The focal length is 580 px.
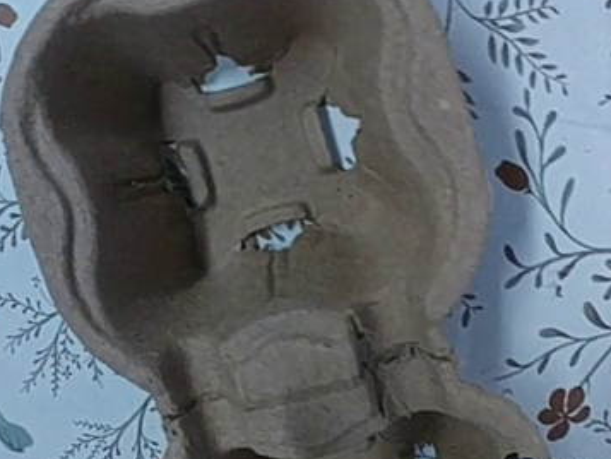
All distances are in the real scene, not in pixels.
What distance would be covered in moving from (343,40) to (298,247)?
5.7cm

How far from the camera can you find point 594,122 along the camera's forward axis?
159 mm

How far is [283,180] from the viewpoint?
165 mm

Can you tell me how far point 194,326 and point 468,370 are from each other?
8.4cm

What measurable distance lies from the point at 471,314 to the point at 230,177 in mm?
82

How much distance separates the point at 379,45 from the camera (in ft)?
0.400

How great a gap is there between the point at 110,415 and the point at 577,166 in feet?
0.549

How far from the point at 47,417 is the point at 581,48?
211mm

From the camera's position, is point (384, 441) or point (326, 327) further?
point (384, 441)

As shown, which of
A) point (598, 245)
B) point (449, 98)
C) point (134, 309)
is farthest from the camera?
point (598, 245)

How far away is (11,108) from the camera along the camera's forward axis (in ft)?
0.405

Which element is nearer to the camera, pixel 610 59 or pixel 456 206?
pixel 456 206

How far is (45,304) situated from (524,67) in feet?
0.544

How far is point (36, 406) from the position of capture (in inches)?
7.12

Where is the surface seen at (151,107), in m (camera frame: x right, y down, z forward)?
(-0.043, -0.034, 0.157)

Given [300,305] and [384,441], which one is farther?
[384,441]

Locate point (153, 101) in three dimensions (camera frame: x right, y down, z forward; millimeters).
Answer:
(-43, -35, 158)

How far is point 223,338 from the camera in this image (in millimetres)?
134

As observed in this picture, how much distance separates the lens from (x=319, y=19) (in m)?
0.143

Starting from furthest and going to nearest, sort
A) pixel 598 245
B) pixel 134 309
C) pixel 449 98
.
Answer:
1. pixel 598 245
2. pixel 134 309
3. pixel 449 98

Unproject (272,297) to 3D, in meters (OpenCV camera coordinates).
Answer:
(-0.008, 0.016, 0.138)

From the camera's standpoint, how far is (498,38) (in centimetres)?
15.8

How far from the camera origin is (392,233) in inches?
5.87
